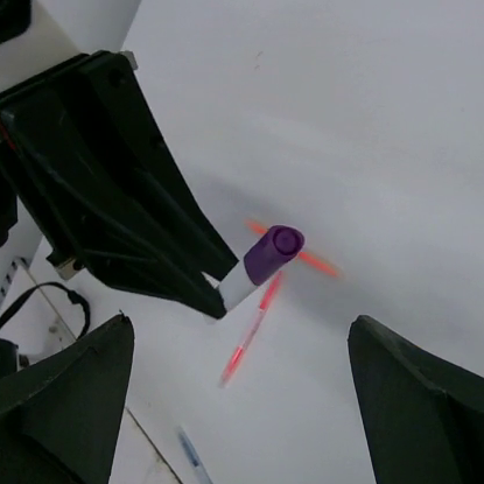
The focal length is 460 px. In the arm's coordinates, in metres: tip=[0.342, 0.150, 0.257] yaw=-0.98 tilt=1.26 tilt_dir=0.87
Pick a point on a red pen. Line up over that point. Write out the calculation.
Red pen: at (245, 344)
Spot straight below the gripper: (474, 363)
Error right in the picture ≈ -0.226 m
Error up in the picture ≈ 0.033 m
Picture right, in the arm's axes = (cos(yaw), sin(yaw)) = (cos(-0.98), sin(-0.98)) = (0.557, -0.830)
Picture up, in the arm's axes = (-sin(yaw), cos(yaw)) = (0.830, 0.557)
Move = error right × picture right + error up × picture up = -0.226 × (0.557, -0.830) + 0.033 × (0.830, 0.557) = (-0.098, 0.206) m
New position = tip + move = (0.342, 0.150) + (-0.098, 0.206) = (0.244, 0.356) m
Length of the move = √((-0.098)² + 0.206²) = 0.228 m
Lined up already (within 0.02 m)? 0.228 ≥ 0.02, so no
